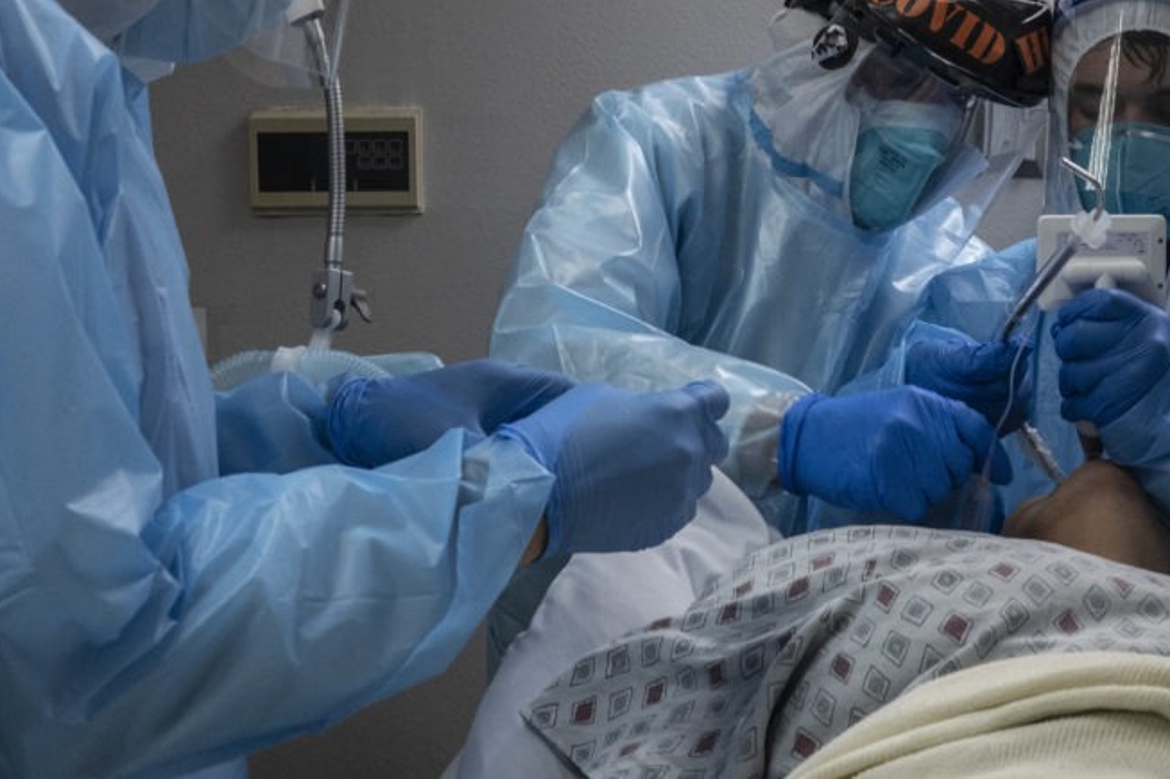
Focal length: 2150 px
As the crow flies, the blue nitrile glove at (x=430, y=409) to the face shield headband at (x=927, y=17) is 0.6 m.
